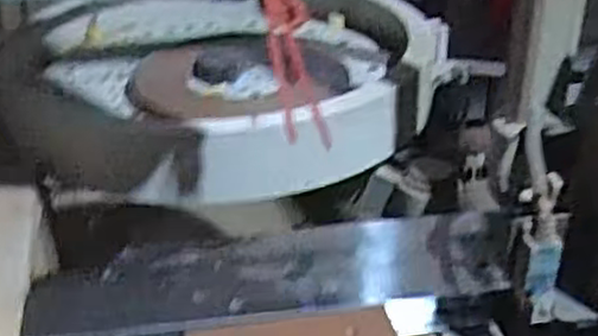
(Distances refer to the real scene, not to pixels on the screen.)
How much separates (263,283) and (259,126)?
0.773ft

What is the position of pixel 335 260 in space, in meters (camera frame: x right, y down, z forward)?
(0.038, 0.098, 0.885)

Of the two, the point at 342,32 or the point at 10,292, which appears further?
the point at 342,32

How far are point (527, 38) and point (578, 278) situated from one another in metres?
0.27

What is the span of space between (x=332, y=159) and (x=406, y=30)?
278mm

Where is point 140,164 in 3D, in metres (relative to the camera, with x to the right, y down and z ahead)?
(-0.194, -0.004, 1.006)

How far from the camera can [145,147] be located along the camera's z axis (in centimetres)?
99.7

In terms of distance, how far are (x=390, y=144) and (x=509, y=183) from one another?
0.34 meters

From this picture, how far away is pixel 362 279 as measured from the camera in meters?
0.86

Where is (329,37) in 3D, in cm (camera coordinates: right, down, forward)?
(5.4, -23.3, 146.5)

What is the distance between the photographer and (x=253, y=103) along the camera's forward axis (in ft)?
4.01

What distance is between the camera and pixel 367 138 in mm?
1111

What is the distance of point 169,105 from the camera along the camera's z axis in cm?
122.8

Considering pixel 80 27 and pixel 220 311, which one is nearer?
pixel 220 311

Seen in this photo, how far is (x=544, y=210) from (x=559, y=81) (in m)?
0.22

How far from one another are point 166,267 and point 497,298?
0.34 metres

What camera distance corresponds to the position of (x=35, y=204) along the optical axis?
1.02 meters

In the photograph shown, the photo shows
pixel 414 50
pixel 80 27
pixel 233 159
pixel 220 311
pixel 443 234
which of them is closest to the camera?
pixel 220 311

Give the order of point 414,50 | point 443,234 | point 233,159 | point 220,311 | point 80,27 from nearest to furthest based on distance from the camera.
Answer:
point 220,311 < point 443,234 < point 233,159 < point 414,50 < point 80,27

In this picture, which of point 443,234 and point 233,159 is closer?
point 443,234

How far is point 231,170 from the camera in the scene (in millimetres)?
1019

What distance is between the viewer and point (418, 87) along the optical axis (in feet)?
3.81

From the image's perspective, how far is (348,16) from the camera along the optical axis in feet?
4.94
